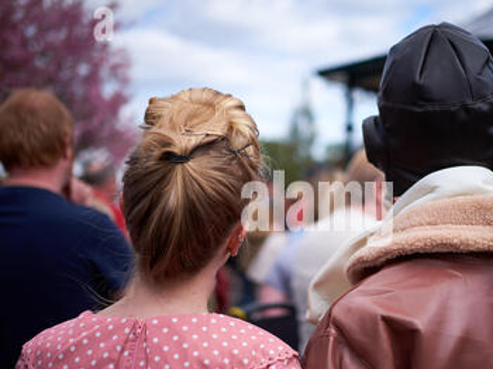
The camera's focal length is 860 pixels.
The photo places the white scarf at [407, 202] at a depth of 1.3 meters.
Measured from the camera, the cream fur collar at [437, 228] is 1.2 meters away.
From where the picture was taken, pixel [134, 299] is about 1.2 meters away.
